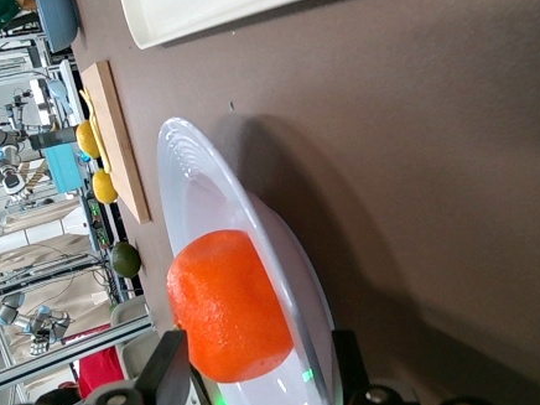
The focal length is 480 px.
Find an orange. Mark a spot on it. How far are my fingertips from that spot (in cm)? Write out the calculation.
Where the fingertips would meet: at (258, 352), depth ≈ 16.4 cm
Orange: at (222, 299), depth ≈ 20.2 cm
Forward = object depth − fingertip depth = 20.2 − 16.4 = 3.8 cm
Right of the fingertips ≈ -1.8 cm
Down from the fingertips ≈ -0.9 cm
Distance = √(forward² + right² + down²) = √(3.8² + (-1.8)² + (-0.9)²) = 4.3 cm
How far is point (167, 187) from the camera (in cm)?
30.5
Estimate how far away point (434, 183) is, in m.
0.132
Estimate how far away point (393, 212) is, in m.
0.153
